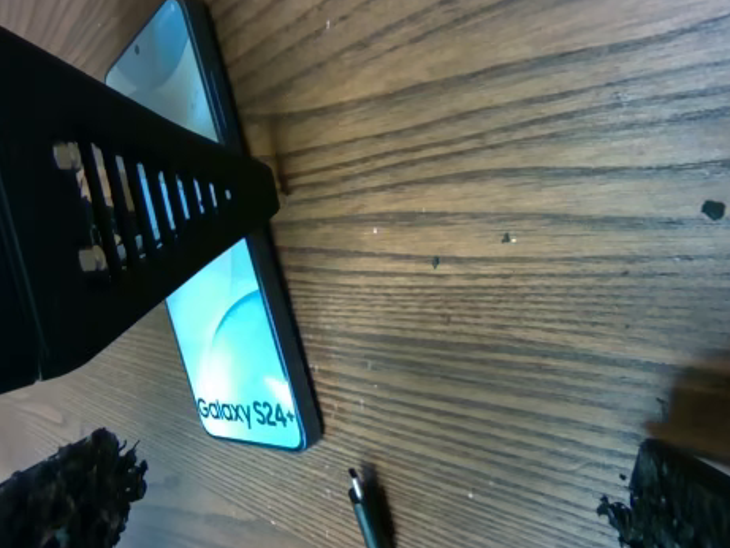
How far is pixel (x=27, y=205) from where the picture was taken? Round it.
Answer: 10 centimetres.
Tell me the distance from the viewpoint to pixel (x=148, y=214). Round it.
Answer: Its depth is about 12 centimetres.
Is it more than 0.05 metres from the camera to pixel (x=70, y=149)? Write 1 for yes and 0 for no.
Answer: 1
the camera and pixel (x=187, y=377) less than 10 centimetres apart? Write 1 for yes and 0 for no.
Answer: 0
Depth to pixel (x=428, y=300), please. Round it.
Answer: 13 centimetres.
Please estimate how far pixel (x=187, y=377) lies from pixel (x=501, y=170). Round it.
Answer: approx 17 centimetres
